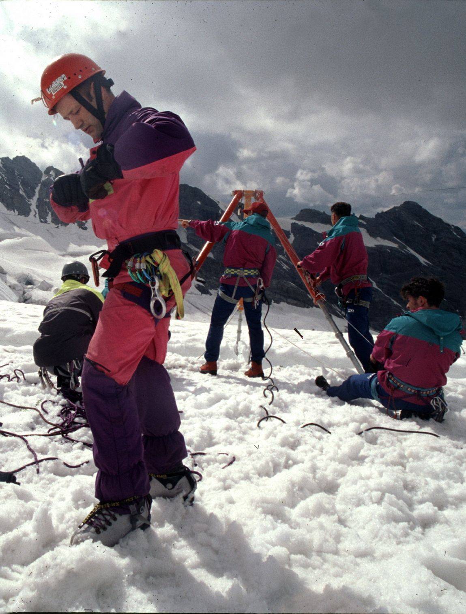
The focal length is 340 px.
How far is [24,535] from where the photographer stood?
64.6 inches

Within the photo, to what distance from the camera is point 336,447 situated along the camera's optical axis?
8.84 ft

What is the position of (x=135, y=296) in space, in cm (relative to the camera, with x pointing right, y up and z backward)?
(-52, 6, -180)

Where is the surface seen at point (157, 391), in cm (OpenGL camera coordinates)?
(-45, -51, -206)

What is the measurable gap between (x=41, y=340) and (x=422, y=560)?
3.44 meters

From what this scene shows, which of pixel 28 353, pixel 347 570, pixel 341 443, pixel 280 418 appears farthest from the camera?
pixel 28 353

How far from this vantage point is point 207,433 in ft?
9.48

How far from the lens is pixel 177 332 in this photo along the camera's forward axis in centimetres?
671

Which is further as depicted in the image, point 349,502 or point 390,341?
point 390,341

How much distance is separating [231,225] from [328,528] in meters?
4.05

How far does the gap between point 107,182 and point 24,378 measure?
9.99ft

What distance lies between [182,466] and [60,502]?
0.69 metres

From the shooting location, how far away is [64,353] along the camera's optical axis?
11.1ft

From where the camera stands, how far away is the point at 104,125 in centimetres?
196

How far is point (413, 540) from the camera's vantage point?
1831mm

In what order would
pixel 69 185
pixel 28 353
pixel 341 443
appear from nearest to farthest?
pixel 69 185
pixel 341 443
pixel 28 353

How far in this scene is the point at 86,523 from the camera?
1.69 meters

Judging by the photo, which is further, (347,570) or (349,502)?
(349,502)

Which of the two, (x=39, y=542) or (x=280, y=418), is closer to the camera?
(x=39, y=542)

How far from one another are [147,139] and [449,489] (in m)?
2.79

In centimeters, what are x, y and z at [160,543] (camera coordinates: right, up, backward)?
(-36, -117, -169)

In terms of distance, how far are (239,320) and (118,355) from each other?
4.68 m

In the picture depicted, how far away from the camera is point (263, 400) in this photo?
3.64 m
